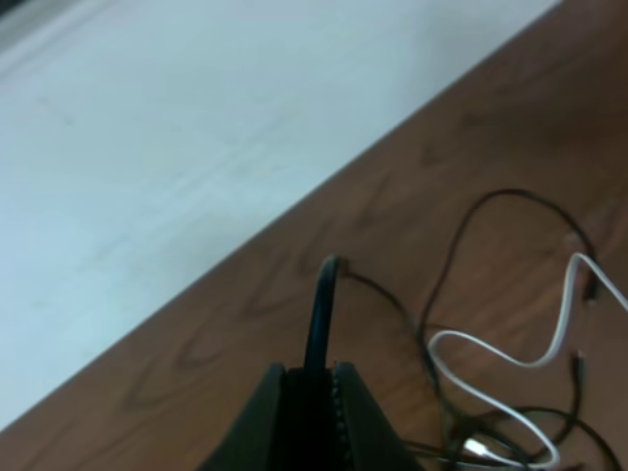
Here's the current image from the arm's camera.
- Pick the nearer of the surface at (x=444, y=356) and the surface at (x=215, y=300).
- the surface at (x=444, y=356)
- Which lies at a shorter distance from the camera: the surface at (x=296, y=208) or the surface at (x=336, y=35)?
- the surface at (x=336, y=35)
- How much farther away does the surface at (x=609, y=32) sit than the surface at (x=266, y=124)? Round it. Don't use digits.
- ten centimetres
